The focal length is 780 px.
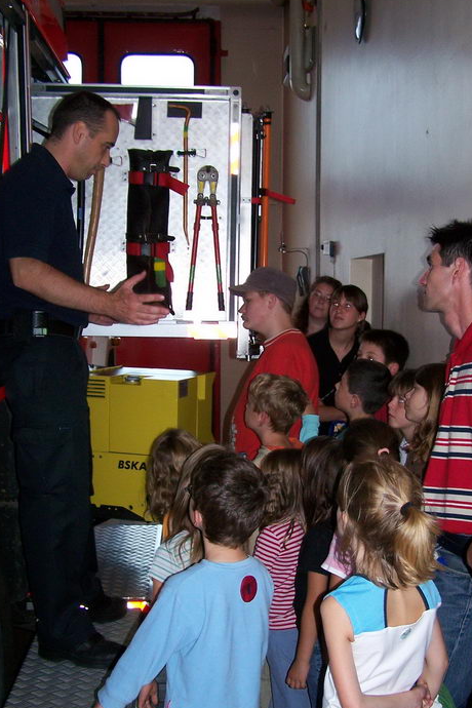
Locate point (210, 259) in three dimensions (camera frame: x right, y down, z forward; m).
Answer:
(-0.16, -0.61, 5.04)

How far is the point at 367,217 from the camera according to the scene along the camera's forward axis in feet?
19.1

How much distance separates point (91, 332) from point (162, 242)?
0.69 meters

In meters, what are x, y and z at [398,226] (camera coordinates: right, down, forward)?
(1.03, -0.81, 4.95)

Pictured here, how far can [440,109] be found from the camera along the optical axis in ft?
13.2

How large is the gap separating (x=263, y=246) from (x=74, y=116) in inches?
77.9

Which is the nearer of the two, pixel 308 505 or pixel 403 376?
pixel 308 505

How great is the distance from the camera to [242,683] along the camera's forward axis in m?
2.25

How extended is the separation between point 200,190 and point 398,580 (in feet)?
11.1

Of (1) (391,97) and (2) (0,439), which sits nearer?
(2) (0,439)

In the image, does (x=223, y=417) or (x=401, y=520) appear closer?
(x=401, y=520)

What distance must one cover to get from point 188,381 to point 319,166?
3671 millimetres

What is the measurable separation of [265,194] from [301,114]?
4.92m

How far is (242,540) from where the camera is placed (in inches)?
88.9

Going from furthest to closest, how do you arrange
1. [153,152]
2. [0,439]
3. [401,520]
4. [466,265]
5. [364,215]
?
[364,215], [153,152], [0,439], [466,265], [401,520]

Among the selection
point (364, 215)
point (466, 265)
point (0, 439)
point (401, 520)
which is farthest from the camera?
point (364, 215)

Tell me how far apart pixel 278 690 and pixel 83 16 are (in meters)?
10.00

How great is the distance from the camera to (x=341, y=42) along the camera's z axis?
6988mm

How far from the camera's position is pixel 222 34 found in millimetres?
11275

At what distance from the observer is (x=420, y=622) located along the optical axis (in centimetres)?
212

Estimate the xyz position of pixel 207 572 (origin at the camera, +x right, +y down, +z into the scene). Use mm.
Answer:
(-80, 618, 2188)

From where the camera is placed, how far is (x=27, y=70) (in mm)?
3853

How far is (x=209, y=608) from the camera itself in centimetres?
217
